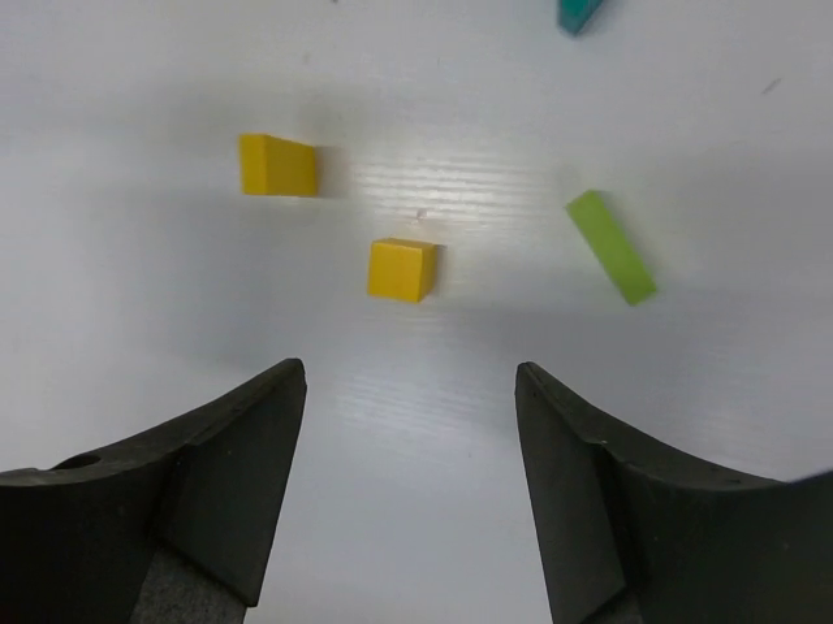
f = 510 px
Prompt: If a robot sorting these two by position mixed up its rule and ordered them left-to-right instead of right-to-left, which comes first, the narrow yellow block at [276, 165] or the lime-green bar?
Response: the narrow yellow block

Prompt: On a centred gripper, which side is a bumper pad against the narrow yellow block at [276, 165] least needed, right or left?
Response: right

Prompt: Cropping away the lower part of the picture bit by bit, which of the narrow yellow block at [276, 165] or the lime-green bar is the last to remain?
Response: the narrow yellow block

